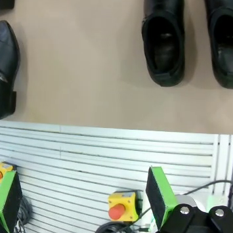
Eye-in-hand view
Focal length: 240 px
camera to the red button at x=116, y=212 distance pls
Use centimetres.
60.5 centimeters.
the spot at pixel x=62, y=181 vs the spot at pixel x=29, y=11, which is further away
The spot at pixel x=62, y=181.
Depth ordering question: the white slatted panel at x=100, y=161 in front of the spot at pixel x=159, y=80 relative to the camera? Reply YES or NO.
NO.
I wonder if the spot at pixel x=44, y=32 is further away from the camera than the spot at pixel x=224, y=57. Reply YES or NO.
YES.
